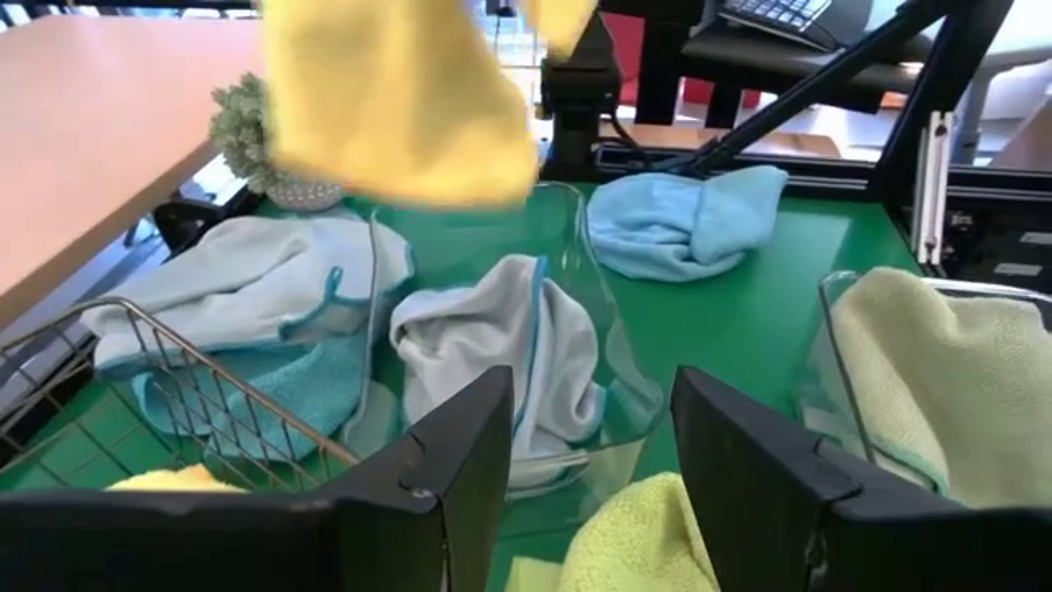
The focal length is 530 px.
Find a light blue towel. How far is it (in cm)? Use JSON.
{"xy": [678, 227], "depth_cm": 51.2}
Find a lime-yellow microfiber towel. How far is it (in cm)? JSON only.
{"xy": [636, 548], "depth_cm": 26.2}
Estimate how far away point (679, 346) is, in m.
0.448
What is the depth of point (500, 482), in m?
0.091
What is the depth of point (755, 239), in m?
0.493
